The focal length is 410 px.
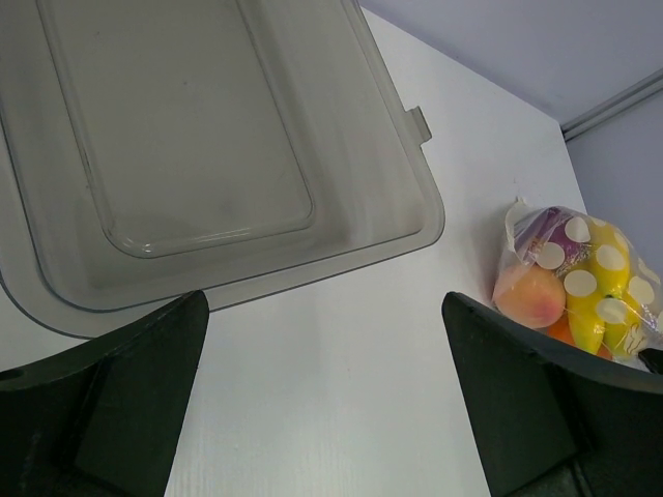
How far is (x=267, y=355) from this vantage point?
0.313 meters

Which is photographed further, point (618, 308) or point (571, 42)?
point (571, 42)

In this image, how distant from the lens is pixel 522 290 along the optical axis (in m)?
0.454

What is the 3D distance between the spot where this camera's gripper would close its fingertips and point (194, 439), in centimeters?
18.0

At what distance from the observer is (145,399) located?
0.325 feet

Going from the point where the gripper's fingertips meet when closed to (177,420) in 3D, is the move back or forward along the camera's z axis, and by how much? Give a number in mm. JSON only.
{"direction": "back", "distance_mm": 29}

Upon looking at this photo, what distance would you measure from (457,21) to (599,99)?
39.1cm

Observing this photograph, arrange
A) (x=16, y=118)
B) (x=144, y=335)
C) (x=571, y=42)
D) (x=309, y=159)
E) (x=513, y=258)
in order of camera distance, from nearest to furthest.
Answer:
(x=144, y=335) < (x=16, y=118) < (x=309, y=159) < (x=513, y=258) < (x=571, y=42)

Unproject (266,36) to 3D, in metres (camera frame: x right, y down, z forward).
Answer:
(-0.071, -0.231, 0.429)

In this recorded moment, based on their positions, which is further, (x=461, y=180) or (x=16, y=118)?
(x=461, y=180)

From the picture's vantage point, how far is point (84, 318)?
0.183m

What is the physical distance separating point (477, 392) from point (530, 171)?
65.1cm

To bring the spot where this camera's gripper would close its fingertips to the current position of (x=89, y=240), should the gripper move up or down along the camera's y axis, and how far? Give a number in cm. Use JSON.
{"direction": "up", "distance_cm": 2.7}

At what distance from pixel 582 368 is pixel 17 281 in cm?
20.9

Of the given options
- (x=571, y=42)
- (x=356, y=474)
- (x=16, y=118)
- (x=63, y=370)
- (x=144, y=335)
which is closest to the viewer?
(x=63, y=370)

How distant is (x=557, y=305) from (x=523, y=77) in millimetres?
480

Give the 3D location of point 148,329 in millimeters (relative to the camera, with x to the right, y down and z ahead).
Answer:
(-48, 20, 104)

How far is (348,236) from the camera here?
0.400 metres

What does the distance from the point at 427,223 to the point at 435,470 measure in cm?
22.4

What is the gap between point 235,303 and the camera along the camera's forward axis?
0.224m

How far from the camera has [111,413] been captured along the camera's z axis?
84mm

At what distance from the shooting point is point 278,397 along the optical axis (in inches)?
12.07

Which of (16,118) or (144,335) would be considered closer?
(144,335)

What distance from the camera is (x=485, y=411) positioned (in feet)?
0.367

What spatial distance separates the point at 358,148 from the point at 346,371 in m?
0.212

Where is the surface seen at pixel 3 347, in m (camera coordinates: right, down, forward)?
(-0.187, 0.054, 0.227)

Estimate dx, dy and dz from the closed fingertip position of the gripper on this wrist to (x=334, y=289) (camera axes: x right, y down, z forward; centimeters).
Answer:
(0.3, 1.5, 22.0)
